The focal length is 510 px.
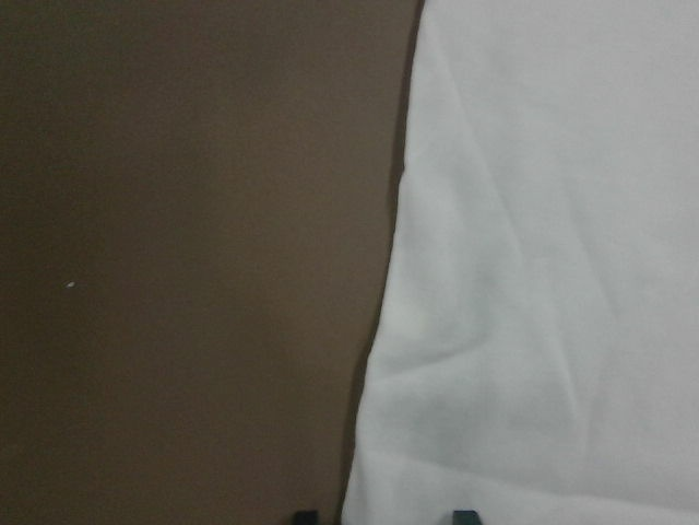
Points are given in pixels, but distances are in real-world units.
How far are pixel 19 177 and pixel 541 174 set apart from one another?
0.571ft

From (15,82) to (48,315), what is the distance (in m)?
0.078

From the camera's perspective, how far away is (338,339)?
16.6cm

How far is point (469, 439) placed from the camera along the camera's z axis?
6.47 inches

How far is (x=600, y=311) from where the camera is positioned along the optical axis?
0.171m

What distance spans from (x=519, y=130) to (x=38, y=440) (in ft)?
0.616

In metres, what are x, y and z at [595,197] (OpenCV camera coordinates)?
(0.085, -0.023, 0.175)

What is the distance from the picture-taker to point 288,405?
16.4 centimetres

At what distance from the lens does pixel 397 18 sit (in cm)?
17.4

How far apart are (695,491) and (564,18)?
0.166 metres

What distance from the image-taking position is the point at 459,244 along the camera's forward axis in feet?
0.557

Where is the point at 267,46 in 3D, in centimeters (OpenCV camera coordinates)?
(-2.8, -7.4, 17.1)

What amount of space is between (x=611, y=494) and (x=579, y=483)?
11mm

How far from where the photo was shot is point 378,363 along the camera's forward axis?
0.542 ft

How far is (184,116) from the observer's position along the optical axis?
0.554ft

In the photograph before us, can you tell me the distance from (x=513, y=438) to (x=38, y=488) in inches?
6.00

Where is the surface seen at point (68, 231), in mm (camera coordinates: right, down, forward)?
(-92, -11, 165)

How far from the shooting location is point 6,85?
0.168 m
